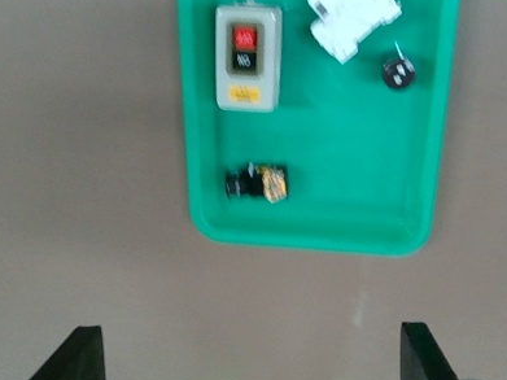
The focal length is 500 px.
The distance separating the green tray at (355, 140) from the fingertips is 389mm.
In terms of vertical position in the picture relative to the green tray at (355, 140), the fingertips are further down.
